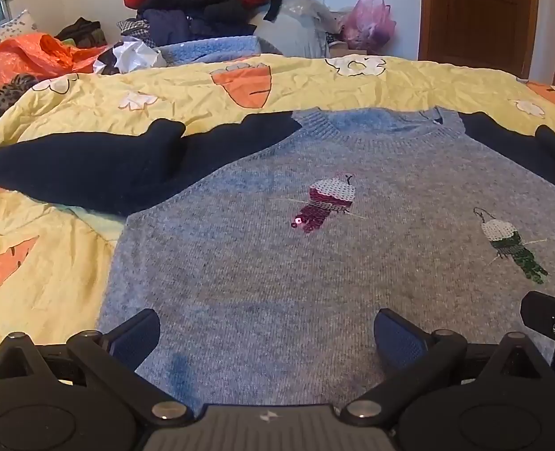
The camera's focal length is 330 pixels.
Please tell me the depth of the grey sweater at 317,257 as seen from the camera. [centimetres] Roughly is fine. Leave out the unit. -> 21
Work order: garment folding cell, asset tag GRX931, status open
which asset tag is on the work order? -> The asset tag on the work order is GRX931.
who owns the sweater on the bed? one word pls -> Unknown
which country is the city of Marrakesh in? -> Marrakesh is in Morocco.
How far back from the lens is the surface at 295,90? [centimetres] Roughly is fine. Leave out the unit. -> 42
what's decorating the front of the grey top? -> It has small sequined motifs in white with purple or green.
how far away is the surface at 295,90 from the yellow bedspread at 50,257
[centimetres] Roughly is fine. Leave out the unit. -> 35
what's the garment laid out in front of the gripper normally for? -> Keeping the upper body warm
